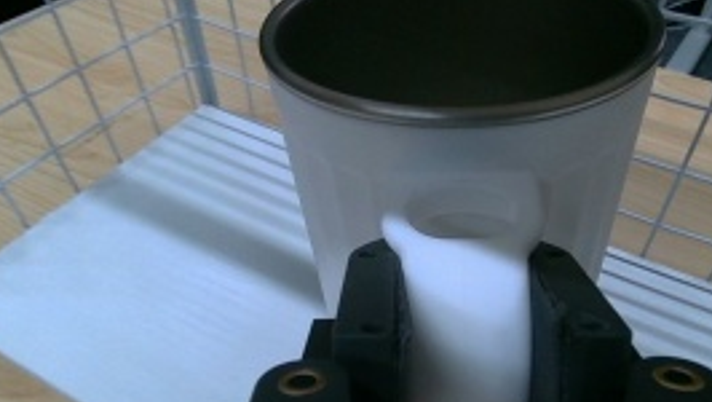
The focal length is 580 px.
(1) Where in the image can you see a white mug?
Solution: (464, 124)
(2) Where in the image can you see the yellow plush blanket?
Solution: Not in frame
